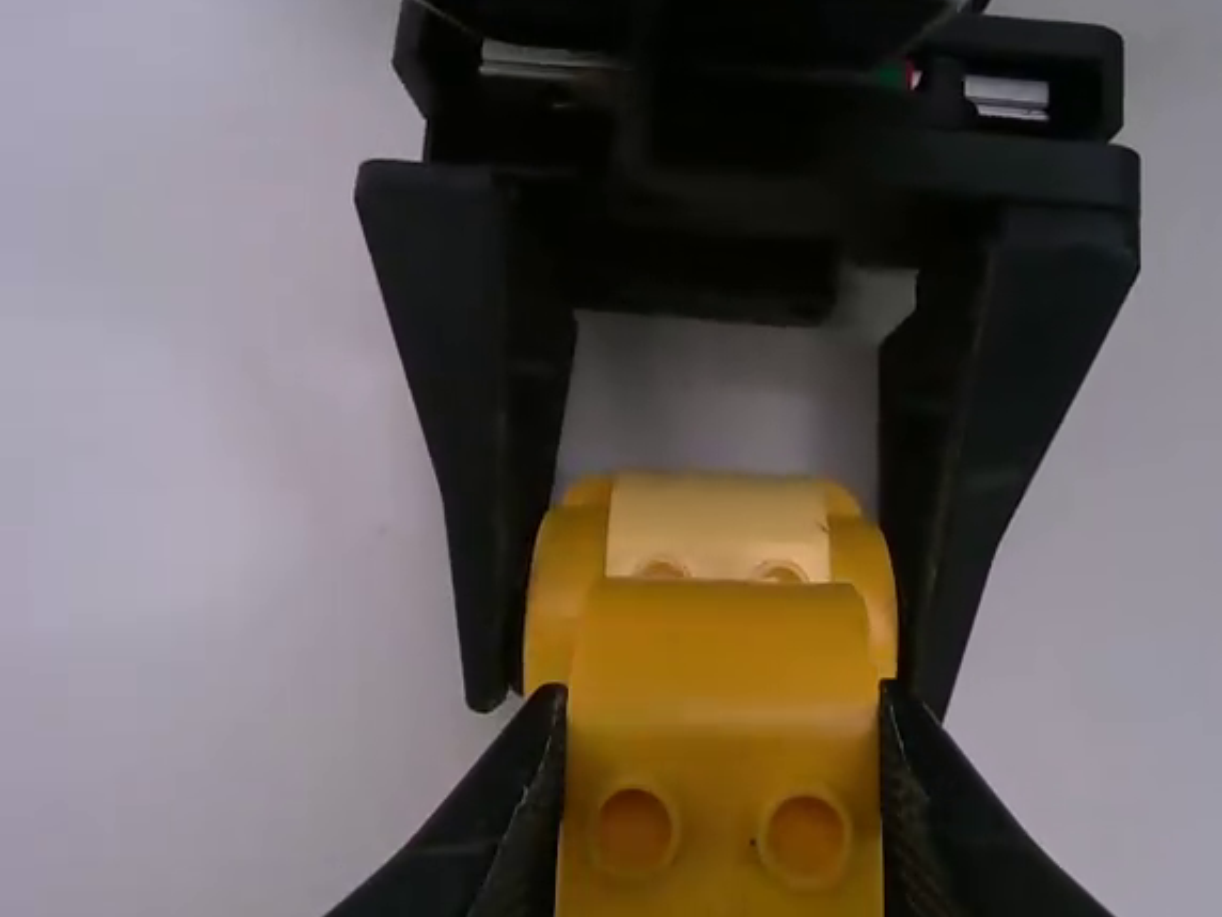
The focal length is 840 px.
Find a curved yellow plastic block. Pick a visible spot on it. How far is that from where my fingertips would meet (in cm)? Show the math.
Where the fingertips would meet: at (706, 734), depth ≈ 9.5 cm
Curved yellow plastic block: at (718, 700), depth ≈ 8.4 cm
Ahead = object depth − fingertip depth = 8.4 − 9.5 = -1.1 cm
Right of the fingertips ≈ 0.1 cm
Down from the fingertips ≈ -0.7 cm
Distance = √(ahead² + right² + down²) = √((-1.1)² + 0.1² + (-0.7)²) = 1.3 cm
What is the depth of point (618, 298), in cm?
16.5
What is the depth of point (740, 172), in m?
0.107
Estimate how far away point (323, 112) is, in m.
0.193
